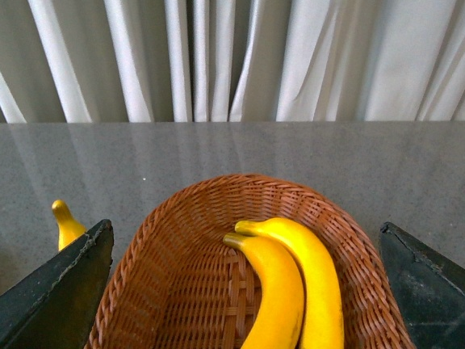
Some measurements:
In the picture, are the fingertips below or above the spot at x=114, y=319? The fingertips appear above the spot at x=114, y=319 in the picture.
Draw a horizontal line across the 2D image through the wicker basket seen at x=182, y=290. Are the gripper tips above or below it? The gripper tips appear above the wicker basket seen at x=182, y=290 in the 2D image.
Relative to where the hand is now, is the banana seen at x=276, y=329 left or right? From what I can see, right.
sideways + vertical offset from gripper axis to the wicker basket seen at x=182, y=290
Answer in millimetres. The alignment correction needed for the wicker basket seen at x=182, y=290 in gripper coordinates is 47 millimetres to the left and 216 millimetres down.
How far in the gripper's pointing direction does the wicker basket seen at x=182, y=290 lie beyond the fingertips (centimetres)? Something like 14.4 centimetres.
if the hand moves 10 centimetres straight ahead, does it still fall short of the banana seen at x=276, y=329 no
